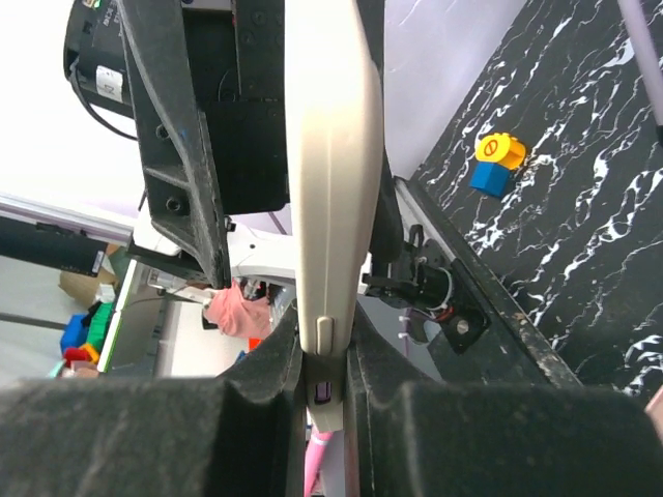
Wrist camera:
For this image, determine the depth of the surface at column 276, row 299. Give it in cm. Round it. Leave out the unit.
121
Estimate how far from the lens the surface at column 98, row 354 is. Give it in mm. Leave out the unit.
2432
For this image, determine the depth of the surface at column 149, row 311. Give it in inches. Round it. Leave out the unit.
39
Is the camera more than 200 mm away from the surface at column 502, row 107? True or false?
True
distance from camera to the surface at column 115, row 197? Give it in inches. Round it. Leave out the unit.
30
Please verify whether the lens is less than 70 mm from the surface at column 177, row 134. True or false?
False
